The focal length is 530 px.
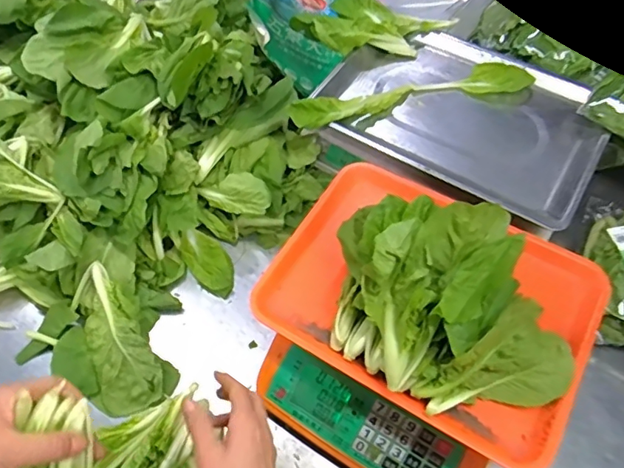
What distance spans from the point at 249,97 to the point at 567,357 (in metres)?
0.445

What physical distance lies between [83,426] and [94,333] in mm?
231

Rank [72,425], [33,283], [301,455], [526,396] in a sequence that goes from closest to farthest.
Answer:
1. [72,425]
2. [526,396]
3. [301,455]
4. [33,283]

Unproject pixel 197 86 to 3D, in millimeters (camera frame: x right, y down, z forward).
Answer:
(-137, -176, 623)

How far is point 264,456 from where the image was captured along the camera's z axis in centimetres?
41.1

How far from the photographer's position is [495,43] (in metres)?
0.722

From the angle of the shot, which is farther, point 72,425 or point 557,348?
point 557,348

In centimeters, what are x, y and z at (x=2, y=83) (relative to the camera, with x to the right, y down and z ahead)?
(-39.8, -19.3, 65.3)

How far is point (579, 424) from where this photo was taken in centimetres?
55.7

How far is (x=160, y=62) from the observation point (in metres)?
0.630

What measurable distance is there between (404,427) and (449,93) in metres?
0.416

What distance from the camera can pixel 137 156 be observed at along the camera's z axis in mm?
603

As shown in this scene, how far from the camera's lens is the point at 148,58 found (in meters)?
0.620

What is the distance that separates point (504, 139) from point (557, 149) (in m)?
0.061

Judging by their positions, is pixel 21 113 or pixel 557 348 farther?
pixel 21 113

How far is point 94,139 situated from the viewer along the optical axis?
1.875ft

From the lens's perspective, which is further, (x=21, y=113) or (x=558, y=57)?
(x=558, y=57)

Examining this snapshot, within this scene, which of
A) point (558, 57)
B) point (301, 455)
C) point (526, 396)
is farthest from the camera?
point (558, 57)

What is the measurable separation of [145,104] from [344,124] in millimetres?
240

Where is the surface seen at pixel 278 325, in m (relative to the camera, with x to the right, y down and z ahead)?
(-0.033, 0.088, 0.505)

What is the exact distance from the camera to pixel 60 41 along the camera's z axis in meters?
0.612

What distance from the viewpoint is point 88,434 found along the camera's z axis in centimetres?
36.5

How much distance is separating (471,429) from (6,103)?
628 millimetres
